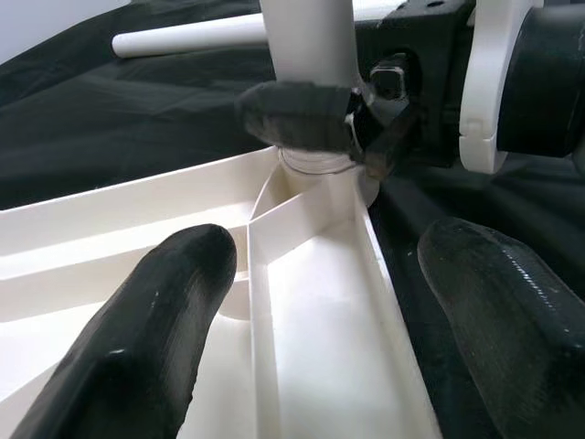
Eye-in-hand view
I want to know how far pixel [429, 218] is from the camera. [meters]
0.181 m
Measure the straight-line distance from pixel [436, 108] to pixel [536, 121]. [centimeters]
2.9 cm
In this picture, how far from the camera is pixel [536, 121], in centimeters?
10.7 cm
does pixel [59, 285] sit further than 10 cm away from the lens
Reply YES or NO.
YES
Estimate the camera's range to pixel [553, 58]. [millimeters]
101 mm
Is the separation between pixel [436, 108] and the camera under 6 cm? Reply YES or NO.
NO
